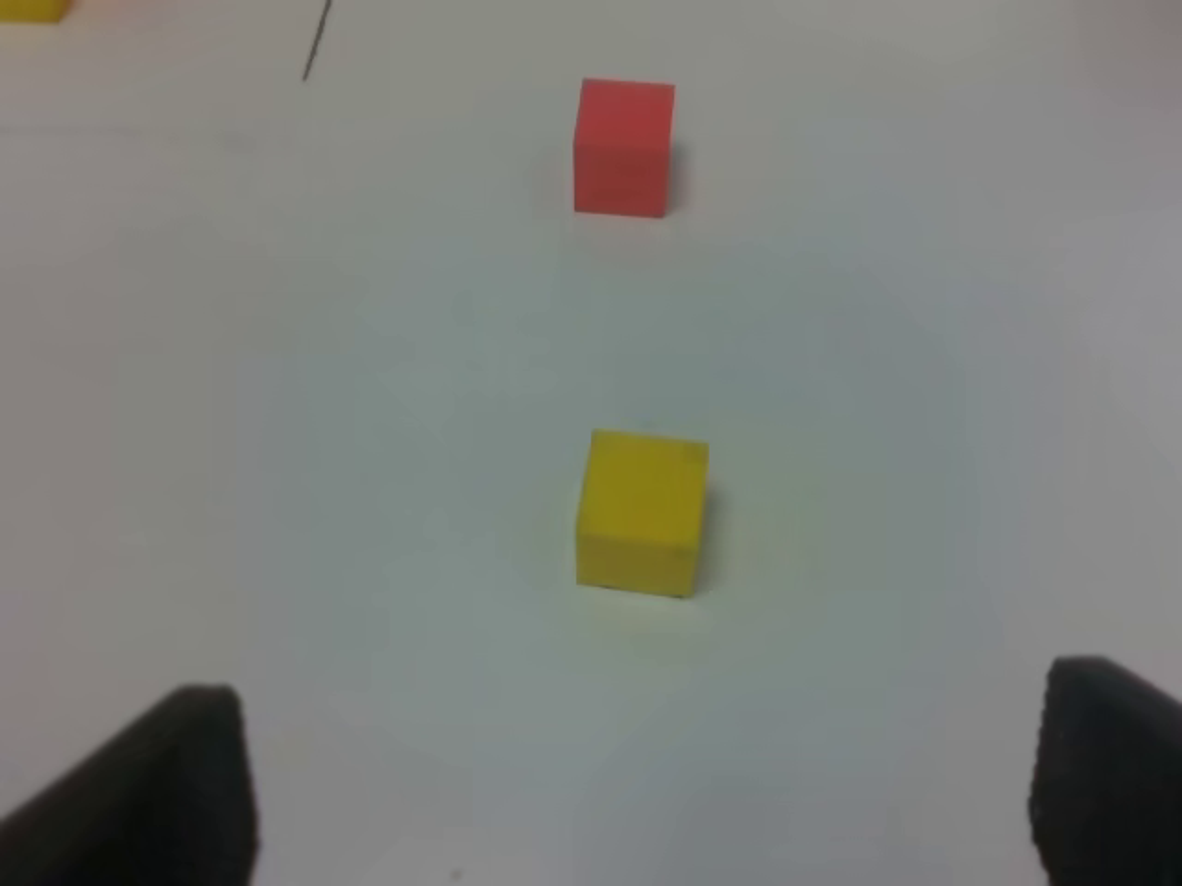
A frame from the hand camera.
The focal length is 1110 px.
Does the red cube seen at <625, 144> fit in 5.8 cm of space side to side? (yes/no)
yes
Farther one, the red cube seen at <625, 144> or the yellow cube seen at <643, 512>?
red cube
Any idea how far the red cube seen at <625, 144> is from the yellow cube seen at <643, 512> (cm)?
18
